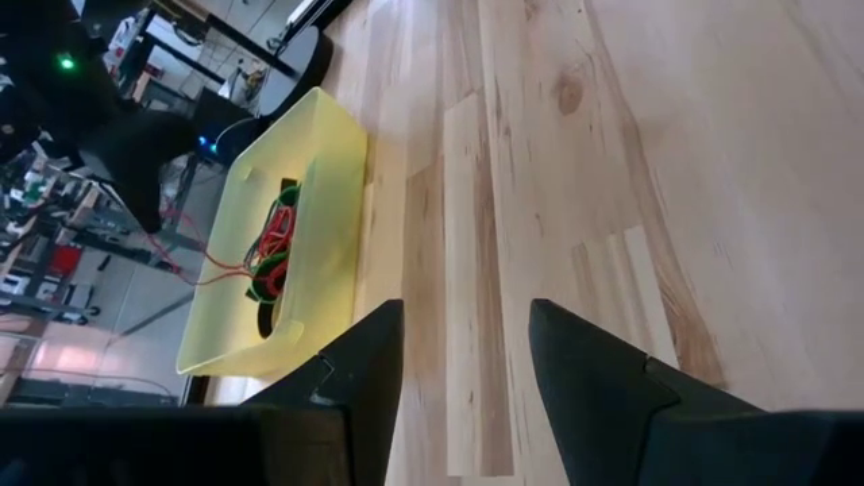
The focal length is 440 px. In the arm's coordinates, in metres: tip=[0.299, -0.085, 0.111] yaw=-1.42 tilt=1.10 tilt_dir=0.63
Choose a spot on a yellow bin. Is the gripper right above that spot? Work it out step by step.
Yellow bin: at (311, 149)
Spot straight below the gripper: (657, 404)
Error right in the picture ≈ -0.210 m
Error up in the picture ≈ 0.237 m
Picture right, in the arm's axes = (cos(yaw), sin(yaw)) = (cos(-1.42), sin(-1.42)) = (0.150, -0.989)
Picture up, in the arm's axes = (-sin(yaw), cos(yaw)) = (0.989, 0.150)
Move = error right × picture right + error up × picture up = -0.210 × (0.150, -0.989) + 0.237 × (0.989, 0.150) = (0.203, 0.243) m
Goal = tip + move = (0.299, -0.085) + (0.203, 0.243) = (0.502, 0.158) m
Distance to move = √(0.203² + 0.243²) = 0.317 m
Lined up (within 0.02 m)? 0.317 ≥ 0.02, so no
